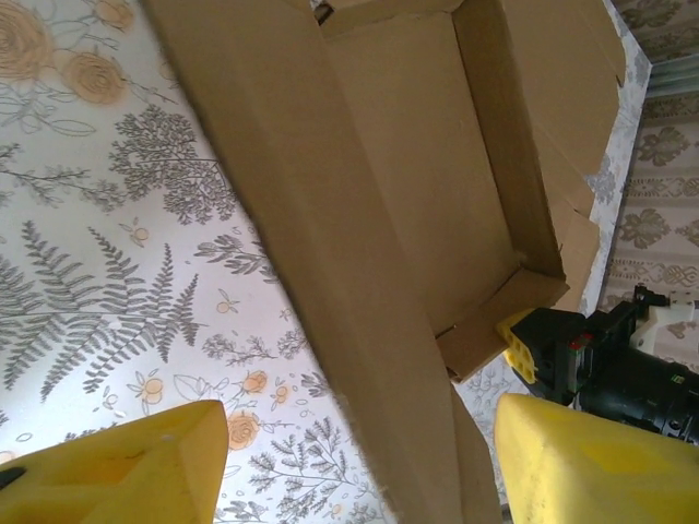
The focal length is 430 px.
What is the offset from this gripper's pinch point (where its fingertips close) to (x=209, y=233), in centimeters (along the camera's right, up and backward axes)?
(-9.9, 5.4, -19.3)

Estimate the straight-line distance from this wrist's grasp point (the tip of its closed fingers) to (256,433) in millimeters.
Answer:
266

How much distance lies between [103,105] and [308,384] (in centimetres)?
24.5

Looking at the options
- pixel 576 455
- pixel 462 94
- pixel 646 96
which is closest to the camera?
pixel 576 455

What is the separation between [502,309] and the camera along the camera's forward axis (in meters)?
0.40

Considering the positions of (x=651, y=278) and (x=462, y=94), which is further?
(x=651, y=278)

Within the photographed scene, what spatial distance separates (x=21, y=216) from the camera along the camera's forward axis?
225 millimetres

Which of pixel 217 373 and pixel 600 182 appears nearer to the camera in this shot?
pixel 217 373

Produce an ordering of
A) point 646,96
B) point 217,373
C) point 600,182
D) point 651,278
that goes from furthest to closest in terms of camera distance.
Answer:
point 646,96
point 651,278
point 600,182
point 217,373

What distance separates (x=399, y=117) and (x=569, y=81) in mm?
325

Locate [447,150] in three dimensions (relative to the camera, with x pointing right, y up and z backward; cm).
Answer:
(8.3, 10.0, -37.6)

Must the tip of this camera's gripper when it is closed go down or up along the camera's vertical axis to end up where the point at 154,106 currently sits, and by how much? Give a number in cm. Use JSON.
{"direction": "up", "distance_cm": 12.9}

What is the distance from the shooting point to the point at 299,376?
1.137 feet

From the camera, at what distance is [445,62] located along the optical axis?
0.36 metres

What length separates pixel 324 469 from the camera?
37.5cm

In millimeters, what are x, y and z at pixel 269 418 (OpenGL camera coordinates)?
(-66, -123, -333)

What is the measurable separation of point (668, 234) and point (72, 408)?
31.40 inches

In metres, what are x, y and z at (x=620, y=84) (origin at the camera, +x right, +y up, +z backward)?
(0.398, 0.265, -0.625)

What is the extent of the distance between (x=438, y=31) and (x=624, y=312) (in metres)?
0.27

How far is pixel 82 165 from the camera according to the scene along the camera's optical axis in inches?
9.39

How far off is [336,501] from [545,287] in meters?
0.28

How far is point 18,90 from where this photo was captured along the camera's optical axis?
21.8cm

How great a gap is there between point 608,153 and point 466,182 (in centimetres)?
37.5

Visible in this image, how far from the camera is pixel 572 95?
54.3cm

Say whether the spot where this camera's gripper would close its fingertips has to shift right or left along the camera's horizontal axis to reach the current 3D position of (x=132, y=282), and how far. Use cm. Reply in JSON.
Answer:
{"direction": "left", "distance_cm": 13.8}

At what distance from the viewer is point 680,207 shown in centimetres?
66.2

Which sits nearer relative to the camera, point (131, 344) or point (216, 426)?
point (216, 426)
